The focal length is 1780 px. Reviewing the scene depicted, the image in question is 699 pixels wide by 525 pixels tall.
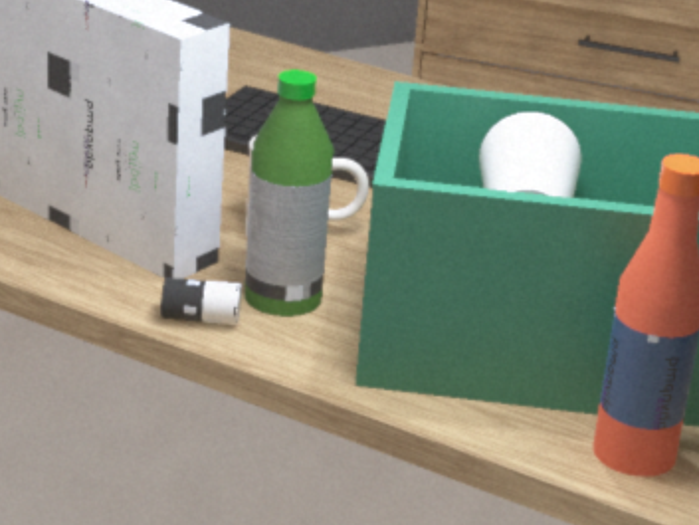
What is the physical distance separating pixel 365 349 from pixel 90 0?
14.44 inches

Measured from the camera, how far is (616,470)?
1276 millimetres

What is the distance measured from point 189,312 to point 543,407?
0.29 m

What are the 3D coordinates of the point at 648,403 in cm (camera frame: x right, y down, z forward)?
(20.8, 9.8, 124.5)

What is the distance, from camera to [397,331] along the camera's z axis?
4.351ft

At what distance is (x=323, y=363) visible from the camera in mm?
1378

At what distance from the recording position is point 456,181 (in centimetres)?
147.0

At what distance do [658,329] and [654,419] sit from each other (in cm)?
7.2

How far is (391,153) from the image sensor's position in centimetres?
132.2

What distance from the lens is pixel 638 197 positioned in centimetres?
146.0

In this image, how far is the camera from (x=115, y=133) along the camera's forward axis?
1.46 metres

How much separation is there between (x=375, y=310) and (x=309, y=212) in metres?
0.12

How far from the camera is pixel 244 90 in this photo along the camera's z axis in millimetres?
1809

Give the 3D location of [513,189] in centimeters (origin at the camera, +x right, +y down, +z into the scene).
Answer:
(12.2, -5.4, 132.2)

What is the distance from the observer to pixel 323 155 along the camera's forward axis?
1386 millimetres

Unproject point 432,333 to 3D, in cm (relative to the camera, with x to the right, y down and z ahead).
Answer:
(6.2, 5.3, 132.4)
